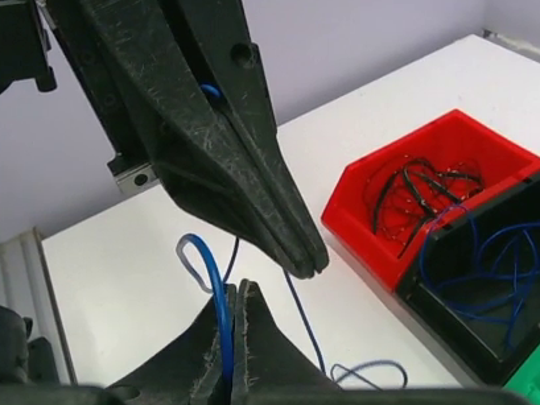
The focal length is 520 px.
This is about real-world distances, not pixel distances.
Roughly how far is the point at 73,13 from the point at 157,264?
43.6 centimetres

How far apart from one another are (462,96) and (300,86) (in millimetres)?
217

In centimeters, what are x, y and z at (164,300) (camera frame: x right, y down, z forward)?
(-11.1, 10.3, 54.2)

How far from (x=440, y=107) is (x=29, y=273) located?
0.56m

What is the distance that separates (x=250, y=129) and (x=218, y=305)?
8.2cm

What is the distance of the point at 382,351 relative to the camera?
0.45m

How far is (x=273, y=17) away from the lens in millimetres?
663

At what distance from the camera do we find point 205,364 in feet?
0.28

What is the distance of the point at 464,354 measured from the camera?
0.40 m

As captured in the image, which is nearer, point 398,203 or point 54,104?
point 398,203

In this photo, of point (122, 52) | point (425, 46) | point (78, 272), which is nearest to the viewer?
point (122, 52)

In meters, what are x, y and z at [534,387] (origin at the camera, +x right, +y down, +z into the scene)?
(0.184, 0.129, 0.360)

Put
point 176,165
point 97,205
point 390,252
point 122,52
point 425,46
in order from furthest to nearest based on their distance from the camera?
point 425,46 → point 97,205 → point 390,252 → point 176,165 → point 122,52

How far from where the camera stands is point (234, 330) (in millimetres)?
105

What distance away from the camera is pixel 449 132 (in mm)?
546

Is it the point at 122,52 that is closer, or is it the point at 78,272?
the point at 122,52

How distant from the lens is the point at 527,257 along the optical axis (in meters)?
0.48

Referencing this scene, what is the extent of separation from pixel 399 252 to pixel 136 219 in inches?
12.69

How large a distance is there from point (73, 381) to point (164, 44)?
414mm

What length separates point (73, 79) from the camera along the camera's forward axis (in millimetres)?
591

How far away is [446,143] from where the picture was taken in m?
0.55

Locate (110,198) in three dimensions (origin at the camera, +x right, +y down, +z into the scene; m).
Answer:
(-0.216, -0.005, 0.700)
